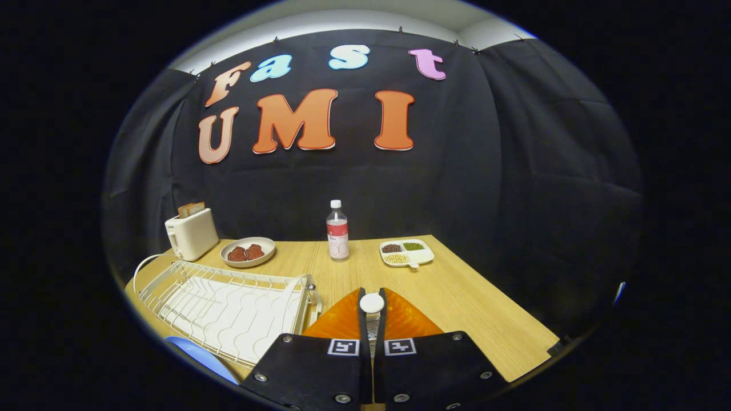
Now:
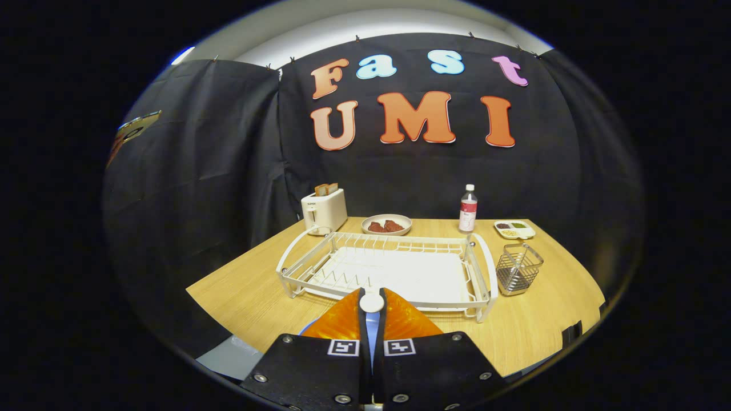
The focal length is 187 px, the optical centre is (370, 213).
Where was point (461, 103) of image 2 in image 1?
[350, 100]
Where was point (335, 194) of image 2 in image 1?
[195, 216]
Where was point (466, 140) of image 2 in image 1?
[350, 145]
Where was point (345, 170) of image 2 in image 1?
[221, 186]
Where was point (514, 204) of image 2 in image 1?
[414, 217]
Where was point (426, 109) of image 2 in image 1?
[306, 110]
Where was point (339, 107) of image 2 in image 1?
[222, 114]
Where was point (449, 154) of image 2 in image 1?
[329, 162]
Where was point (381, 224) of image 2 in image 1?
[245, 249]
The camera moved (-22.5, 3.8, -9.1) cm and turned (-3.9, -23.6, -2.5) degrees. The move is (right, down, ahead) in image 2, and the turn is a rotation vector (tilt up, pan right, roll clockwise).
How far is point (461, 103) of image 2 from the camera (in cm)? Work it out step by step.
Same point in image 1: (350, 100)
Lens distortion: too large to triangulate
Depth by eye ≈ 62.0 cm
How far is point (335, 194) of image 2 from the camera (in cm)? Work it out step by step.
Same point in image 1: (195, 216)
Lens distortion: too large to triangulate
Depth by eye ≈ 67.9 cm
